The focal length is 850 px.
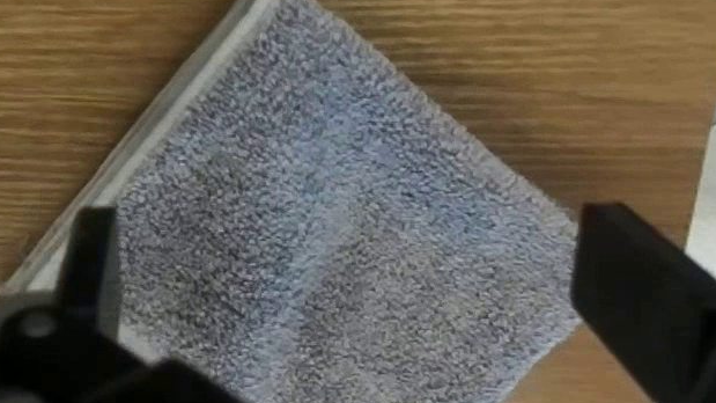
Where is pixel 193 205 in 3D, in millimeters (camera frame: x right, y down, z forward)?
(-59, 2, 299)

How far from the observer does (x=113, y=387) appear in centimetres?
9.2

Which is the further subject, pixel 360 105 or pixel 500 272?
pixel 500 272

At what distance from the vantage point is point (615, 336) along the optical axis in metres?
0.159

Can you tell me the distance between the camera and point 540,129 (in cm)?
34.1

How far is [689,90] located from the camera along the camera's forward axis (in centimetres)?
34.6

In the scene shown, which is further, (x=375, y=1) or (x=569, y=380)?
(x=569, y=380)

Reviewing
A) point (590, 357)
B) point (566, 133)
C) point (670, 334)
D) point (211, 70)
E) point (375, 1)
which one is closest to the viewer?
point (670, 334)

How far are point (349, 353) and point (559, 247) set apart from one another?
8.8 centimetres

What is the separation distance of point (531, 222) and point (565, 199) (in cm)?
3.6

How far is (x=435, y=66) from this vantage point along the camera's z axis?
0.323m

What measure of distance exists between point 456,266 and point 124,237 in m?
0.126

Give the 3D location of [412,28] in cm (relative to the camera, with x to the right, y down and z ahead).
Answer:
(1.9, -6.4, 31.6)

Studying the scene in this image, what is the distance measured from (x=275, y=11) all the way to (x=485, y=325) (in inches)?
6.07

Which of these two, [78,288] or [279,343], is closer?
[78,288]

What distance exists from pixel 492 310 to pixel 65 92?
18.4 cm

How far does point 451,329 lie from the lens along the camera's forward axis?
347 millimetres

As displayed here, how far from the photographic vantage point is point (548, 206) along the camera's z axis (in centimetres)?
32.3

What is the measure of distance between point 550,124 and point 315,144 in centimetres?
9.8

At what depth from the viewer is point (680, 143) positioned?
0.354m

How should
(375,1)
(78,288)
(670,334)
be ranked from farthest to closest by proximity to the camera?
(375,1) → (670,334) → (78,288)

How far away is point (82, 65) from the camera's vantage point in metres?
0.294

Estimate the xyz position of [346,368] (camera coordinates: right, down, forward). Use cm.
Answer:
(-0.6, 6.6, 34.4)
